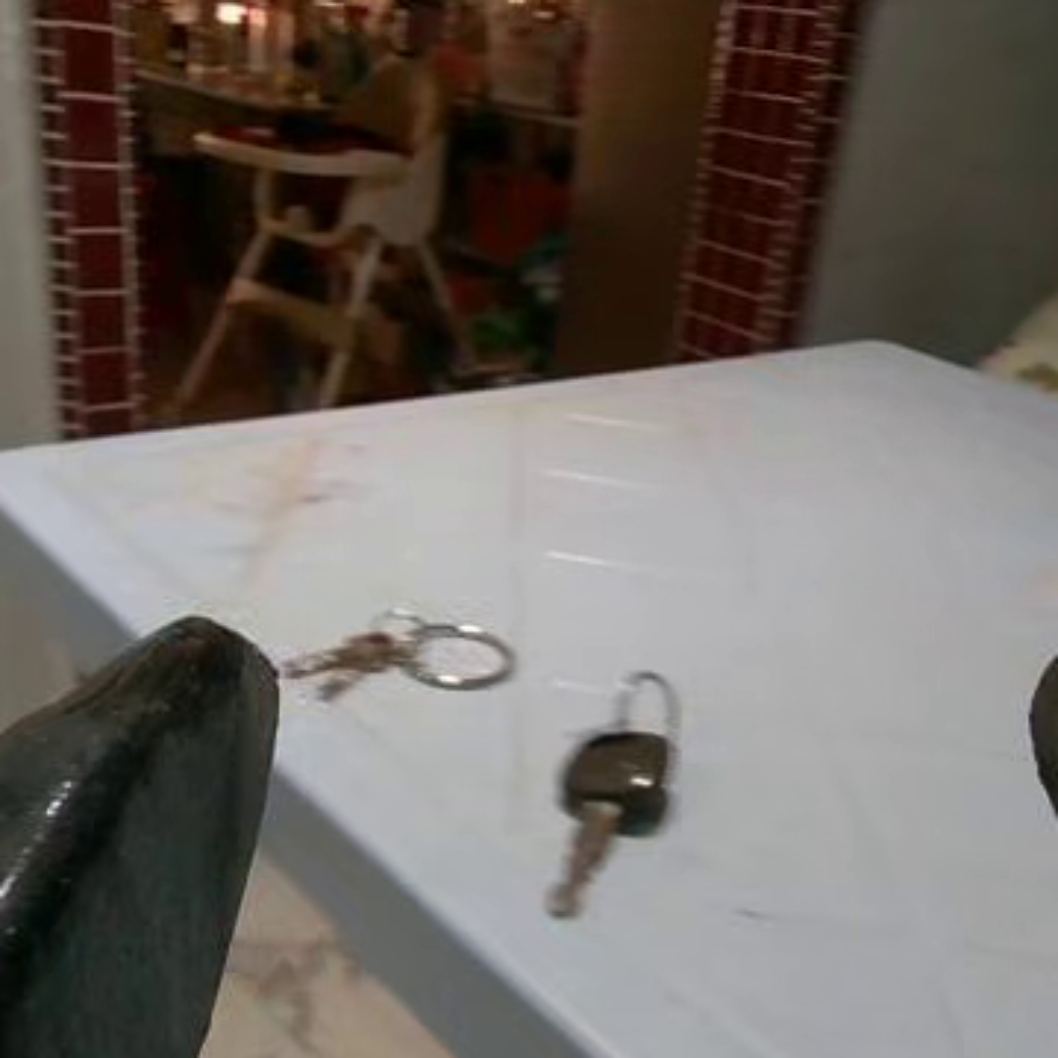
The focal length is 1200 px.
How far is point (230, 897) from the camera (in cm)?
9.1
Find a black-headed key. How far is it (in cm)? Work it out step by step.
Location: (618, 777)
Endpoints: (563, 790), (668, 803)
Size in the image = sqrt((668 - 563)**2 + (803 - 790)**2) = 106 px
Real size ~ 3.2 cm
Depth = focal length * real size / size in the image = 1200 * 3.2 / 106 = 36.2 cm
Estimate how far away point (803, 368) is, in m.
0.94
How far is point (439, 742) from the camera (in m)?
0.39
